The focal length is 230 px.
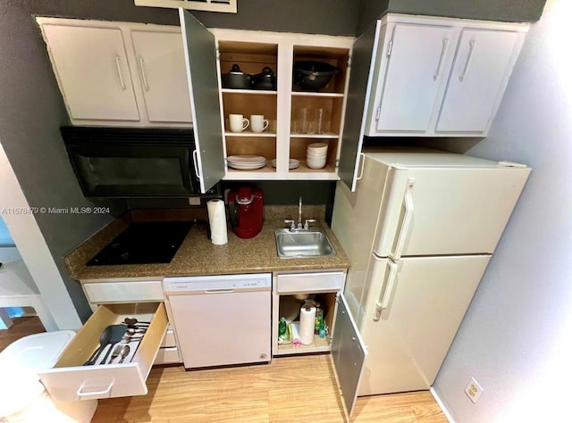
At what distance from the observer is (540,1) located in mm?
1006

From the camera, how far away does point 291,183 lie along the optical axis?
1.80 metres

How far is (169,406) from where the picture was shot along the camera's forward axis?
1422 millimetres

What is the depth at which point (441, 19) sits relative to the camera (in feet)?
3.41

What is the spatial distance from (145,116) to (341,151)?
44.7 inches

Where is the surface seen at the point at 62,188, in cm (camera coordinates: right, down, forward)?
(-119, -12, 122)

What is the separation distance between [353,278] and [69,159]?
68.1 inches

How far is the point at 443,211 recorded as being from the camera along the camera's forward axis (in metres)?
1.04

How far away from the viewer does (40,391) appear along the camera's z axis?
40.7 inches

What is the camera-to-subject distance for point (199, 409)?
141 centimetres

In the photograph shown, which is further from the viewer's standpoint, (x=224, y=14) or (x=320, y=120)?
(x=320, y=120)

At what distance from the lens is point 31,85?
1.06 m

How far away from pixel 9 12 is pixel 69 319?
1.48m

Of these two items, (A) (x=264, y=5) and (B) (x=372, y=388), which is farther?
(B) (x=372, y=388)

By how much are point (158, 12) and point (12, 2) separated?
564mm

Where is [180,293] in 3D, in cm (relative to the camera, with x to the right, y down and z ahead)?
(-61, 47, 132)

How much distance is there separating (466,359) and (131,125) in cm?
233

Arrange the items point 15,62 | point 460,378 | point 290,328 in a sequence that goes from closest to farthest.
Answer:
point 15,62, point 460,378, point 290,328

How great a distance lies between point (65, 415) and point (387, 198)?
1.89 meters

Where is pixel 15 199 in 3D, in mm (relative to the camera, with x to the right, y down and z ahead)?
(-1187, -53, 1012)

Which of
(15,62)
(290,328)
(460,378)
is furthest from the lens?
(290,328)

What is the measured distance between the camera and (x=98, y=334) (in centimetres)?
128

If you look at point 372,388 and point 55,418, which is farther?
point 372,388
